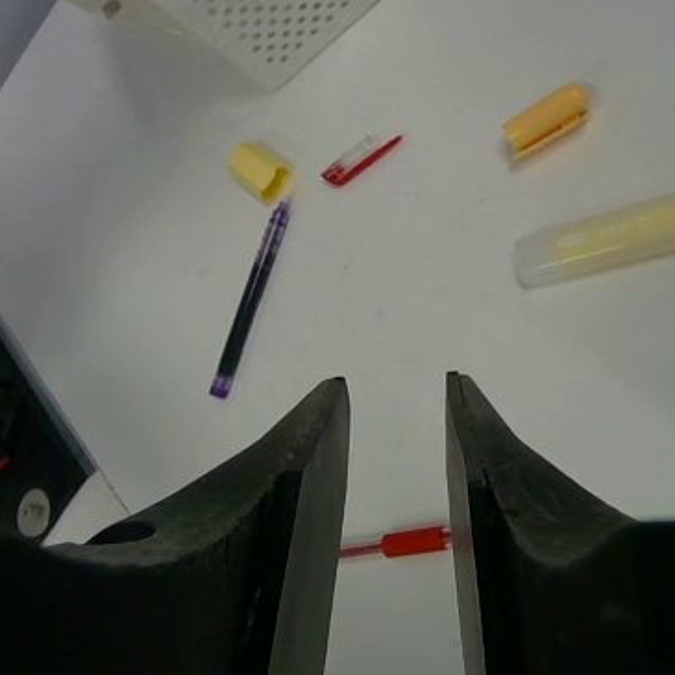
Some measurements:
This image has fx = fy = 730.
- If the gripper were to line up with the pale yellowish tube seen at x=674, y=222, would it shift left or right?
- Right for the pale yellowish tube seen at x=674, y=222.
- how far is the pale yellowish tube seen at x=674, y=222 in front of gripper along the direction its pointing
- The pale yellowish tube seen at x=674, y=222 is 0.133 meters ahead.
